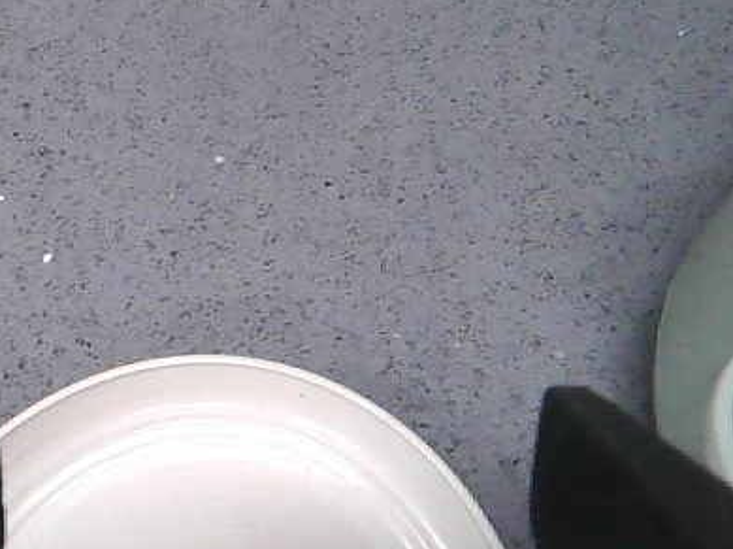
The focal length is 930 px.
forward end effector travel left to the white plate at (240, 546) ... 5.7 in
